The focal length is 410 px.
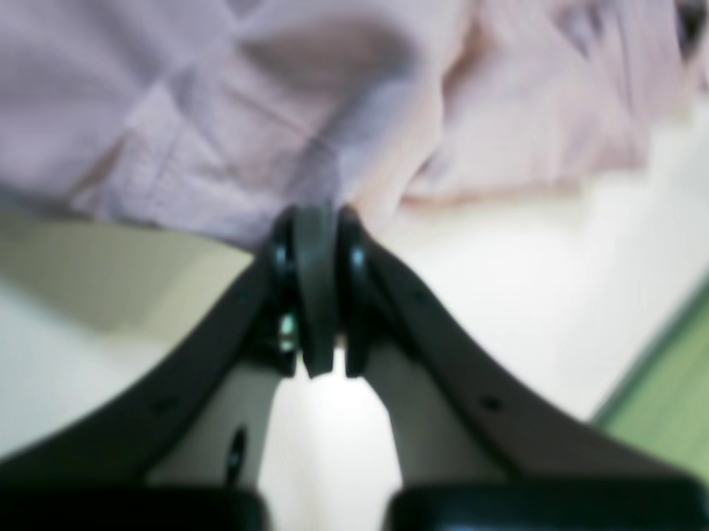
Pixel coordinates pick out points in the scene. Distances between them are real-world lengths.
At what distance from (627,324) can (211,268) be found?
29.5 cm

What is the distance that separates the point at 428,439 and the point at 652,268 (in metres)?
0.312

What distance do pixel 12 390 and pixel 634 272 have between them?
365 millimetres

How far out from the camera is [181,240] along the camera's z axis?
16.9 cm

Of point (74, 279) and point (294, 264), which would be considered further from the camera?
point (74, 279)

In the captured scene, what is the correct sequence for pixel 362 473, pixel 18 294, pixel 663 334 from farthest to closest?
pixel 663 334 > pixel 362 473 > pixel 18 294

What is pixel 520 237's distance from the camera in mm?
244

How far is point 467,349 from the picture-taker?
0.070 metres

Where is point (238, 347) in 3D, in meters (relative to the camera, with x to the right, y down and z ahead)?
(-0.020, 0.014, 0.070)

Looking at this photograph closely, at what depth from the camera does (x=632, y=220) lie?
0.283m

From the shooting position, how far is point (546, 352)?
275 mm

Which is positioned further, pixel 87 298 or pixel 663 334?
pixel 663 334

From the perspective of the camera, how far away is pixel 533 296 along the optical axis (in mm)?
259

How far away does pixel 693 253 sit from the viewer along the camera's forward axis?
32.2cm

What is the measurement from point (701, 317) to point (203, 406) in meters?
0.419

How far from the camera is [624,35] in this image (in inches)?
9.32

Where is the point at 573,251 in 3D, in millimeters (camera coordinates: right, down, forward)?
(139, -9, 265)

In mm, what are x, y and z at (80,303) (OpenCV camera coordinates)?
(-110, 15, 156)

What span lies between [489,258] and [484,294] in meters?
0.022

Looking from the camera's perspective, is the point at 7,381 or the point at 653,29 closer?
the point at 7,381

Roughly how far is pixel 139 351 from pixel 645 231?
324 mm

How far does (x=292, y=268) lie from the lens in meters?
0.096

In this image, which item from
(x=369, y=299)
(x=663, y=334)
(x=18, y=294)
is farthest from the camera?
(x=663, y=334)
